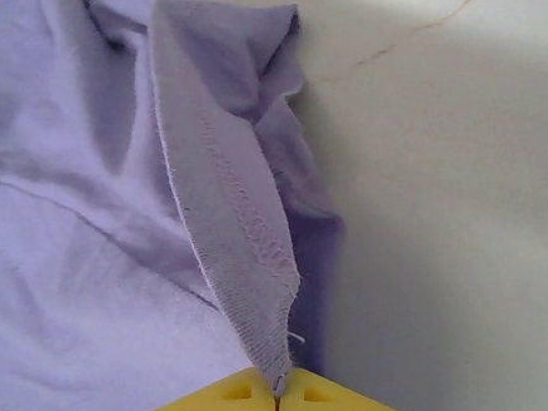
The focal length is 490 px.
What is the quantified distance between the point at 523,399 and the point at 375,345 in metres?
0.057

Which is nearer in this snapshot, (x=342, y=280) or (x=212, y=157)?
(x=212, y=157)

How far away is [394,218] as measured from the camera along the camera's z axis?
0.682 ft

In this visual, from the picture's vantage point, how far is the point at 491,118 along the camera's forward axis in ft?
0.646

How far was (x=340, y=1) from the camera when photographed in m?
0.238

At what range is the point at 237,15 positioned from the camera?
234 millimetres

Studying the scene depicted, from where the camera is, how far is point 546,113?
0.188 meters

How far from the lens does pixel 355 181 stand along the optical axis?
219mm

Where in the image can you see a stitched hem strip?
[229, 211]

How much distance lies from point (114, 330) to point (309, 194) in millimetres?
112

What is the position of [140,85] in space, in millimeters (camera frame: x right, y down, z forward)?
(-70, -63, 260)

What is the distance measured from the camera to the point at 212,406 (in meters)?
0.074

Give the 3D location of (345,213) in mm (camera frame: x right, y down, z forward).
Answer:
(32, 4, 219)

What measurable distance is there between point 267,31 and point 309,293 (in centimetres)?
12.5

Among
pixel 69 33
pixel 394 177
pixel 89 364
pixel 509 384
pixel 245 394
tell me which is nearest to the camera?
pixel 245 394

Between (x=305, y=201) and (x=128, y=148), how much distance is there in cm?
9.9

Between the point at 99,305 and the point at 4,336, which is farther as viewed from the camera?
the point at 4,336

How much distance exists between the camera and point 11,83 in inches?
12.11
